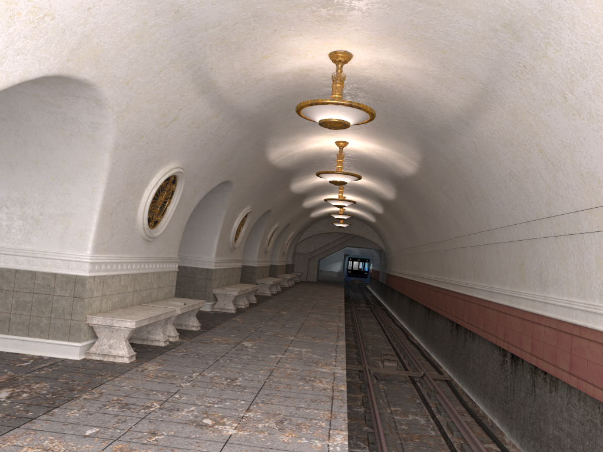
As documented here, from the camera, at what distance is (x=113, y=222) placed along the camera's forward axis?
6611 millimetres

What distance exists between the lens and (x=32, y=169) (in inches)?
241

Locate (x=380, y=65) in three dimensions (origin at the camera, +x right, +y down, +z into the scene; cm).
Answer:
(101, -207, 671)

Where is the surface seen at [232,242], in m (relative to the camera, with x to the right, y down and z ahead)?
(-1.76, 0.42, 13.43)

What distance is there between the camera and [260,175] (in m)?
12.3

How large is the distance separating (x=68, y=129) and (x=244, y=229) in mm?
8738

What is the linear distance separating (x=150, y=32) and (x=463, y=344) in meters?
9.13

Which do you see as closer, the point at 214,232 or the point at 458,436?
the point at 458,436

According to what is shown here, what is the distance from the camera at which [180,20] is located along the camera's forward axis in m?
4.93

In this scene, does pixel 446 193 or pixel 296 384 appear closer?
pixel 296 384

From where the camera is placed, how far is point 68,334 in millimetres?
6119

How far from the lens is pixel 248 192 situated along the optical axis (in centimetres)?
1271

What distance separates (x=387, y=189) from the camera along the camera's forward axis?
51.0ft

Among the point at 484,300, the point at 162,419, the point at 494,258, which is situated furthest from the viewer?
the point at 484,300

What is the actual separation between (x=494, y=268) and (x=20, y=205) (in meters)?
7.24

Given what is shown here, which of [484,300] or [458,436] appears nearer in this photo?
[458,436]

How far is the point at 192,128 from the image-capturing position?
733 centimetres

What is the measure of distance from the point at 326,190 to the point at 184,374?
13684 millimetres

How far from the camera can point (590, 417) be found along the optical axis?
215 inches

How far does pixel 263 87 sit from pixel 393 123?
2.69 metres

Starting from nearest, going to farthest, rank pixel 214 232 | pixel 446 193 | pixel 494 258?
pixel 494 258
pixel 446 193
pixel 214 232

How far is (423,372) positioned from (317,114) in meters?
7.35

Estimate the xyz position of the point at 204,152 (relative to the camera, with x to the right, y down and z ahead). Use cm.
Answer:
(-156, -119, 839)
